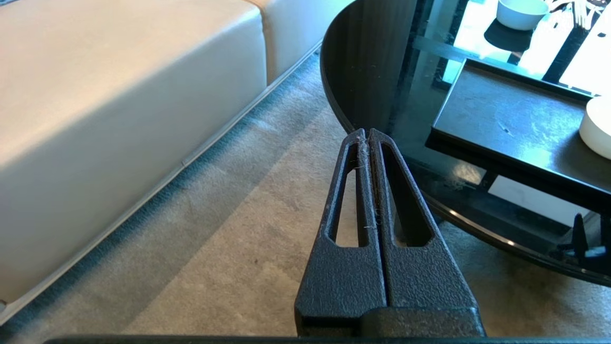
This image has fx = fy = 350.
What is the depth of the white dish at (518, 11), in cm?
81.4
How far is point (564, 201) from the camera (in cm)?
47.8
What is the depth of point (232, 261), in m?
0.86
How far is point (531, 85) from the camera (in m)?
0.66
